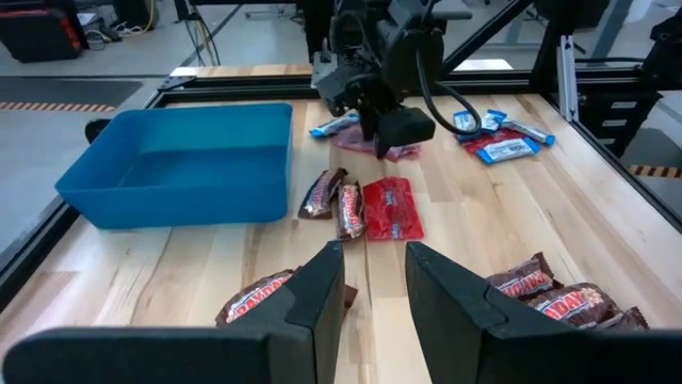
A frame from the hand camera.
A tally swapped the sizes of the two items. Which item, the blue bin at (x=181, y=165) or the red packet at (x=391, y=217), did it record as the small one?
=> The blue bin
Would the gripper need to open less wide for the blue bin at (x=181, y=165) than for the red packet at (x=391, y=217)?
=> No
